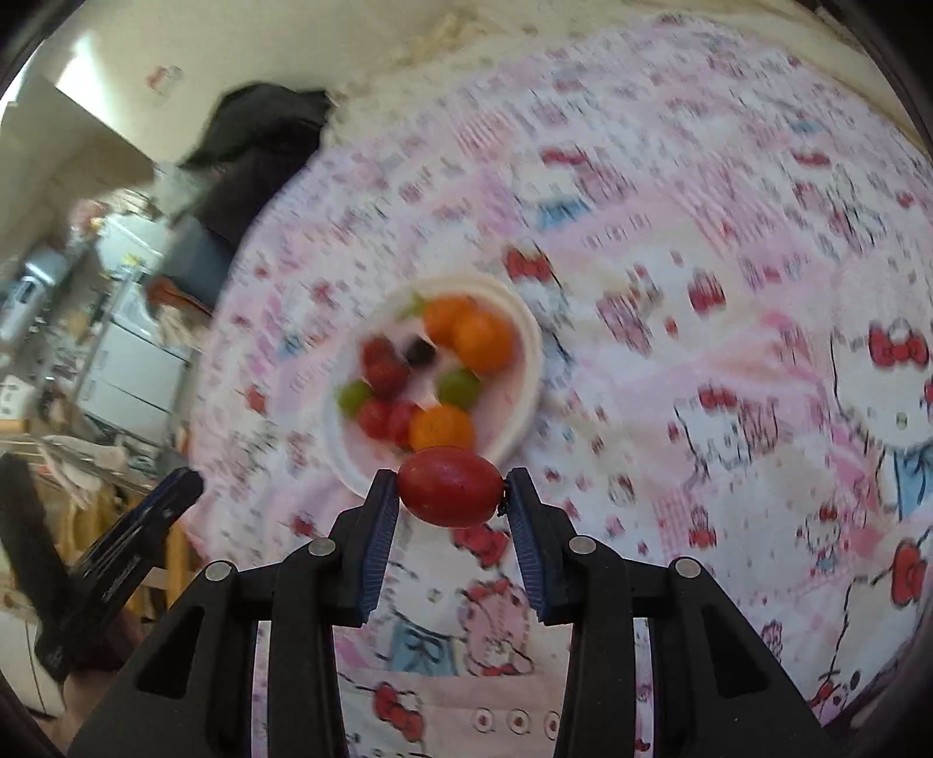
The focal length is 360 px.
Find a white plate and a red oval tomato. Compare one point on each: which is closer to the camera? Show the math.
White plate: at (503, 414), depth ~ 24.9 cm
Red oval tomato: at (452, 488), depth ~ 11.2 cm
Depths: 11.2 < 24.9
Answer: red oval tomato
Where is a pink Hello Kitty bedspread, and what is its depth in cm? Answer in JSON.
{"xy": [711, 230], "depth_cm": 19.0}
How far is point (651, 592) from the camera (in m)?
0.065
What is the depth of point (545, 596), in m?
0.068
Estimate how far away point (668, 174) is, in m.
0.227
